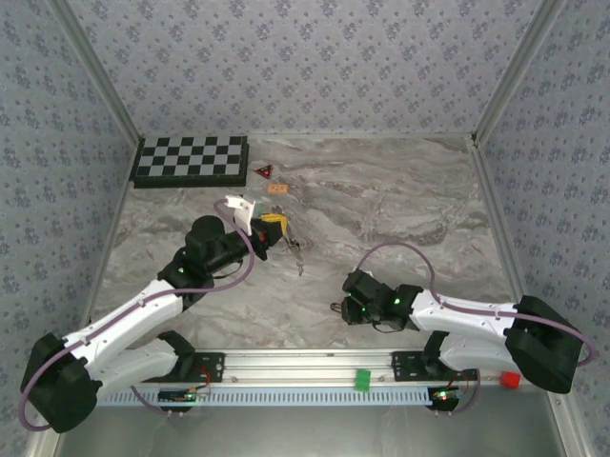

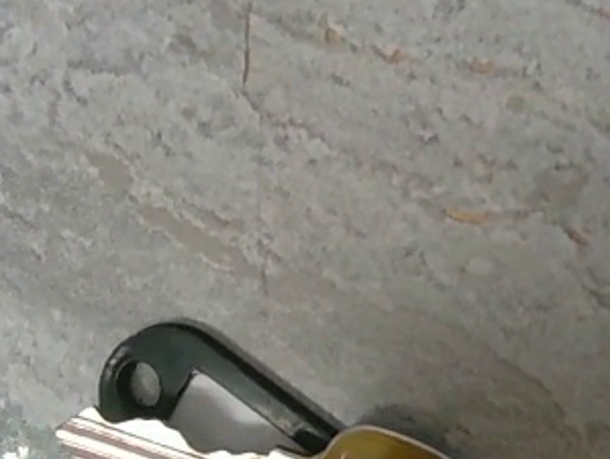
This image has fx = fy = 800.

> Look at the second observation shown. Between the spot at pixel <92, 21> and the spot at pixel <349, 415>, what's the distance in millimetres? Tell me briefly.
Straight line: 62 millimeters.
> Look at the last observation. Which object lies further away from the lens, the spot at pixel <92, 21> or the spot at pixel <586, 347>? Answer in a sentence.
That would be the spot at pixel <92, 21>.
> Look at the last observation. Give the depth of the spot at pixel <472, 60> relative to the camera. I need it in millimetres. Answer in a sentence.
The spot at pixel <472, 60> sits about 90 millimeters away.
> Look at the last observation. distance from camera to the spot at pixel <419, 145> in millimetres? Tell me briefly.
Looks like 93 millimeters.
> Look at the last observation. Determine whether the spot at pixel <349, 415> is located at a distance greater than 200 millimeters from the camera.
No
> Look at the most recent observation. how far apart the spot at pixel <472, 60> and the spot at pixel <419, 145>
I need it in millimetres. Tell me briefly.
Around 11 millimeters.
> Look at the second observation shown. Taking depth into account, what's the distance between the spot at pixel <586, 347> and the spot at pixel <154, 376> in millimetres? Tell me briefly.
57 millimeters or so.
